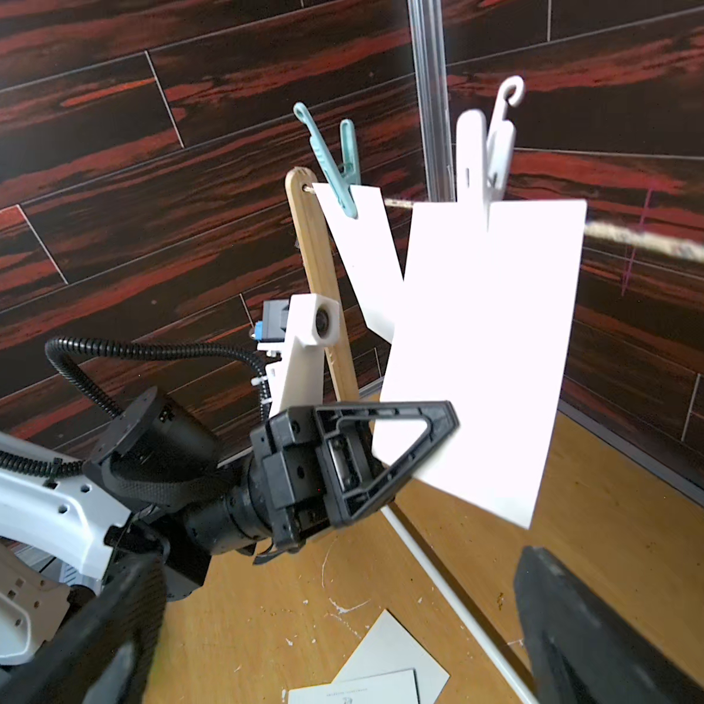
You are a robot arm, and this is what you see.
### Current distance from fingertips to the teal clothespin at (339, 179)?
248 millimeters

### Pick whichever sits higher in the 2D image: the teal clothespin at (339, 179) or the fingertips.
the teal clothespin at (339, 179)

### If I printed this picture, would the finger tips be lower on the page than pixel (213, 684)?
no

